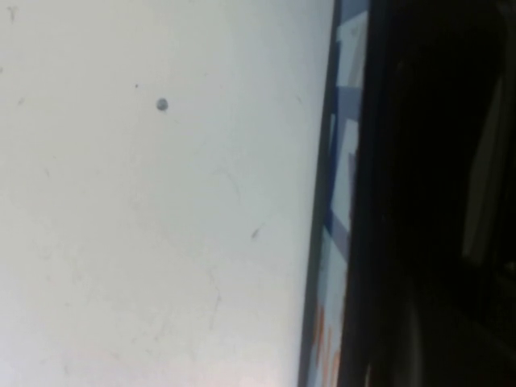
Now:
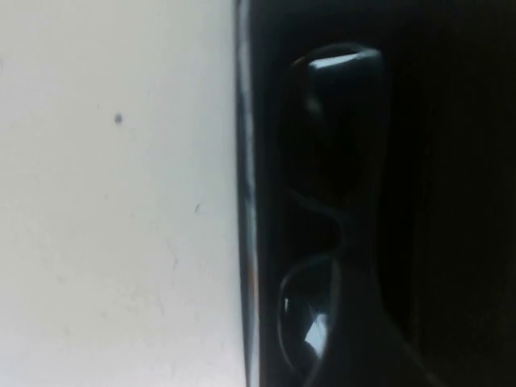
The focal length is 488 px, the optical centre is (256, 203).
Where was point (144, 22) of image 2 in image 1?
out of view
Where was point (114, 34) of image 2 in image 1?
out of view
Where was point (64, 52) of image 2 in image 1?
out of view
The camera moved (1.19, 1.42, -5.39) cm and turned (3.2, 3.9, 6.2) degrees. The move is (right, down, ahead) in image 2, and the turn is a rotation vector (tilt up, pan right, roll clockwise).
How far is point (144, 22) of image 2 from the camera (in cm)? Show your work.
Match in image 1: out of view, so can't triangulate
Depth by eye ≈ 17.9 cm
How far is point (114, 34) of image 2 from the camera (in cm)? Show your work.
Match in image 1: out of view, so can't triangulate
Depth by eye ≈ 17.9 cm
